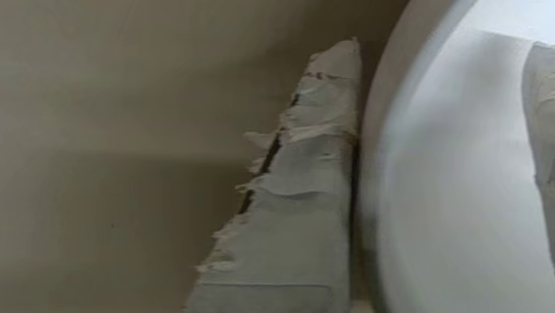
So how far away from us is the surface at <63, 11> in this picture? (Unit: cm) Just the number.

13.7

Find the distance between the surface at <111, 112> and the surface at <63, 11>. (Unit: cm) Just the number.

2.4

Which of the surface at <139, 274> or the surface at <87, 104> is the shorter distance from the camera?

surface at <87, 104>

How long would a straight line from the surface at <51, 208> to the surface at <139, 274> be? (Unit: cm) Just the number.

2.8

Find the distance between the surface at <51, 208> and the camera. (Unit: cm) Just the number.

16.0

